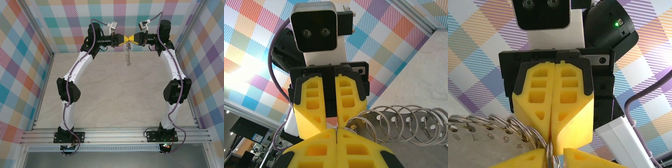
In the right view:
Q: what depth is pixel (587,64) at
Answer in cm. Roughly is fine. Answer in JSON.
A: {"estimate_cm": 13}
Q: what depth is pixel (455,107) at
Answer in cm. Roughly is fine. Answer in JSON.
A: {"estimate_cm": 59}
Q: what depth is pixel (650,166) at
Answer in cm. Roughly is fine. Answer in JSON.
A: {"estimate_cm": 33}
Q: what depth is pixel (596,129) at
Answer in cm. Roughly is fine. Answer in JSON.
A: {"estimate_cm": 28}
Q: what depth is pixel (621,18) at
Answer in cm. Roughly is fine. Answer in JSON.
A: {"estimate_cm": 21}
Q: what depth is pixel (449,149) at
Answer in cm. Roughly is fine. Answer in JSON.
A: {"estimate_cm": 10}
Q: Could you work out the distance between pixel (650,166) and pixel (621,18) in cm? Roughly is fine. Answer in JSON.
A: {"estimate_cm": 27}
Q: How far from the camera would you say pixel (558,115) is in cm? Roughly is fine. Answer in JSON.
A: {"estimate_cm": 10}
